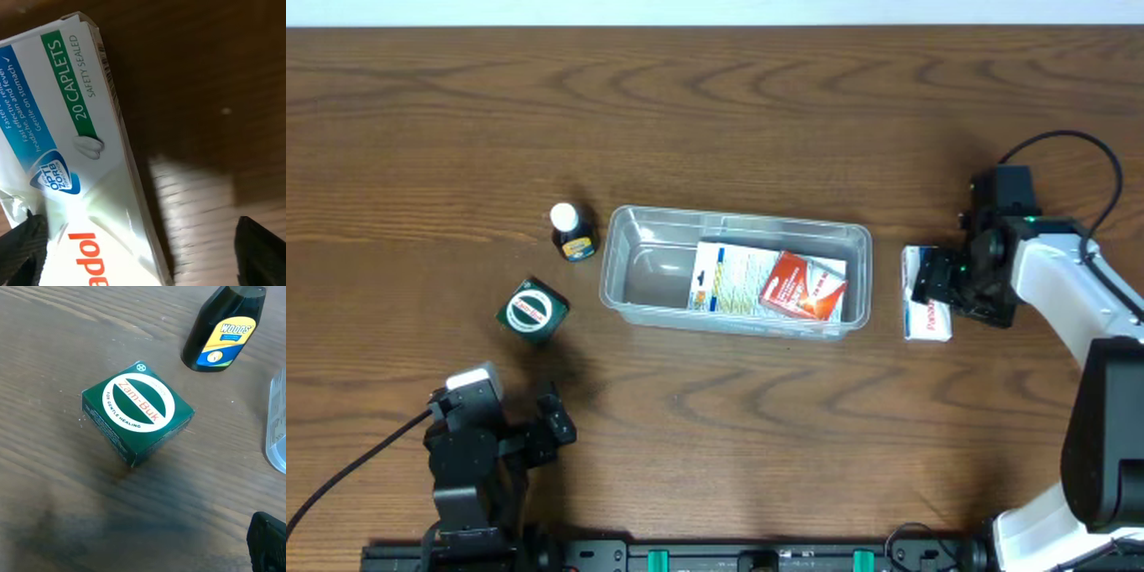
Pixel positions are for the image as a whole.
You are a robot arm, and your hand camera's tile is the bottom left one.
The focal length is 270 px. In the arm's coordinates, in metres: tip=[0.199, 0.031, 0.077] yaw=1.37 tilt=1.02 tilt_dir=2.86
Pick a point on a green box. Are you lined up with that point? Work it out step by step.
Green box: pixel (135, 410)
Spot straight below the gripper: (91, 560)
Offset right in the image ≈ 0.026 m
Offset up in the image ≈ 0.100 m
Image right, in the arm's axes = (cos(yaw), sin(yaw)) = (cos(1.37), sin(1.37)) = (0.199, 0.980)
Image up, in the arm's axes = (-sin(yaw), cos(yaw)) = (-0.980, 0.199)
Move = offset right × image right + offset up × image up = 0.026 × (0.199, 0.980) + 0.100 × (-0.980, 0.199) = (-0.093, 0.045) m
New position = tip + move = (0.199, 0.031) + (-0.093, 0.045) = (0.106, 0.076) m
Distance to move = √((-0.093)² + 0.045²) = 0.103 m
Lined up (within 0.02 m)? 0.103 ≥ 0.02, so no
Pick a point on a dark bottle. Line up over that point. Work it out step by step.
Dark bottle: pixel (221, 331)
Spot straight below the gripper: (91, 560)
Offset right in the image ≈ 0.096 m
Offset up in the image ≈ 0.172 m
Image right, in the arm's axes = (cos(yaw), sin(yaw)) = (cos(1.37), sin(1.37)) = (0.199, 0.980)
Image up, in the arm's axes = (-sin(yaw), cos(yaw)) = (-0.980, 0.199)
Move = offset right × image right + offset up × image up = 0.096 × (0.199, 0.980) + 0.172 × (-0.980, 0.199) = (-0.149, 0.128) m
New position = tip + move = (0.199, 0.031) + (-0.149, 0.128) = (0.050, 0.159) m
Distance to move = √((-0.149)² + 0.128²) = 0.196 m
Lined up already (within 0.02 m)? 0.196 ≥ 0.02, so no
